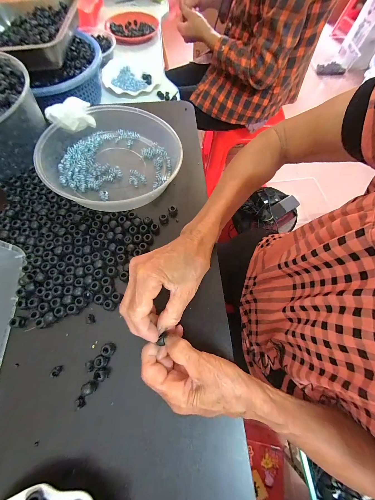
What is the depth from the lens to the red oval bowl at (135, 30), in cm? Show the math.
Edge pixels: (105, 26), (159, 24)
Actual size across the view ≈ 20.8 cm
Size in the image = √((159 - 105)² + (26 - 24)²) = 54 px
Focal length ≈ 200 px
Depth = focal length · actual size / size in the image = 200 · 20.8 / 54 = 77.0 cm
